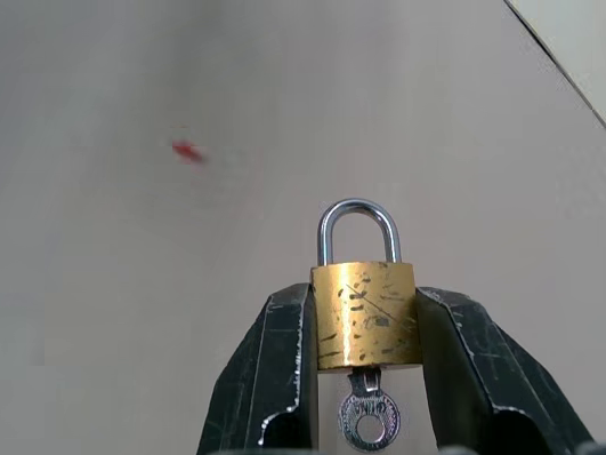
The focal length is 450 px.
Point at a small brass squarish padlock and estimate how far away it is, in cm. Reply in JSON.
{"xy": [363, 297], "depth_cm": 9.7}
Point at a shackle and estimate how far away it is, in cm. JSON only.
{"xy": [345, 206], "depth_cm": 12.1}
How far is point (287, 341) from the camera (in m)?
0.074
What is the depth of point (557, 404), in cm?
6.4
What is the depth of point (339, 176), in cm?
17.9
